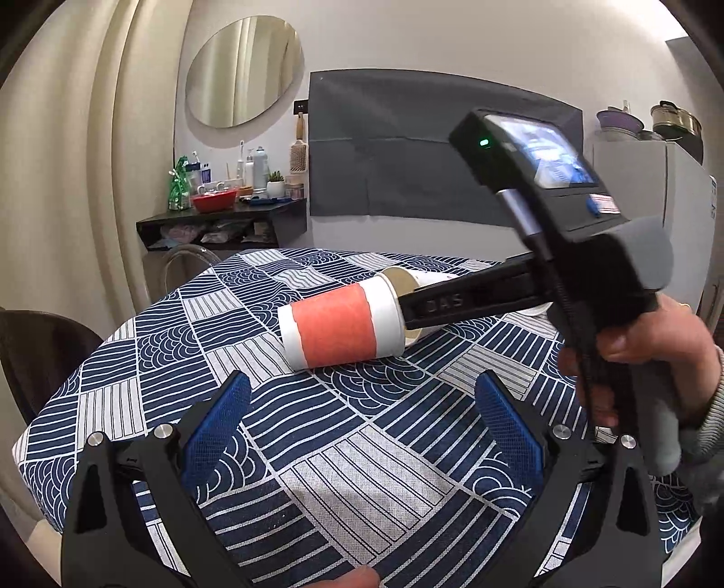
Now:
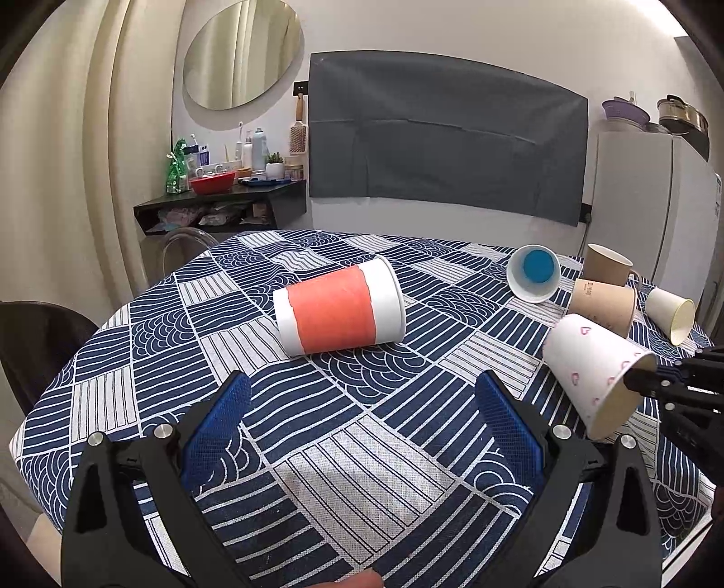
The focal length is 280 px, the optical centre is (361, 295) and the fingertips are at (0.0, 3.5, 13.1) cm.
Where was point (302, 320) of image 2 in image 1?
[306, 334]
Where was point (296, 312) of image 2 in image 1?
[300, 327]
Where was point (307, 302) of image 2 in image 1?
[310, 317]
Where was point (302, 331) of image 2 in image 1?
[305, 345]
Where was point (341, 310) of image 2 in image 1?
[343, 325]
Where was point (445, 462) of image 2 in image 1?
[444, 468]
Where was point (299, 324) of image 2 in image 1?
[302, 339]
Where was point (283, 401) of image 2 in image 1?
[288, 412]
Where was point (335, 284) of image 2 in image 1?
[337, 300]
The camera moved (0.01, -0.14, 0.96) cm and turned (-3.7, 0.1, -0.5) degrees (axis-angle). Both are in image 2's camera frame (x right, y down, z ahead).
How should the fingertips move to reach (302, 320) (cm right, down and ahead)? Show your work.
Match in image 1: (306, 334)
Lens distortion: small
Without the rotation = (306, 334) rotated by (3.7, -0.1, 0.5) degrees = (306, 315)
Parallax in y = 315 - 320 = -5 px, too small to triangulate
Depth by eye ~ 19.2 cm
Right of the camera = (x - centre x) * depth / focal length = (302 - 361) * 19.2 / 280 = -4.0 cm
Down from the camera = (y - centre y) * depth / focal length = (320 - 295) * 19.2 / 280 = 1.7 cm
From the fingertips = (right, down, depth) - fingertips = (-4.0, 1.7, 19.2) - (0.0, 3.5, 13.1) = (-4.0, -1.8, 6.1) cm
Would the fingertips close on that exact spot? no
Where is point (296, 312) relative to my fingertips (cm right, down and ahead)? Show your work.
Match in image 1: (300, 327)
Lens distortion: small
Without the rotation = (300, 327) rotated by (3.7, -0.1, 0.5) degrees = (300, 308)
Parallax in x = 300 - 296 = 4 px, too small to triangulate
Depth by eye ~ 19.2 cm
Right of the camera = (x - centre x) * depth / focal length = (296 - 361) * 19.2 / 280 = -4.5 cm
Down from the camera = (y - centre y) * depth / focal length = (312 - 295) * 19.2 / 280 = 1.2 cm
From the fingertips = (right, down, depth) - fingertips = (-4.5, 1.2, 19.2) - (0.0, 3.5, 13.1) = (-4.5, -2.3, 6.1) cm
Would the fingertips close on that exact spot? no
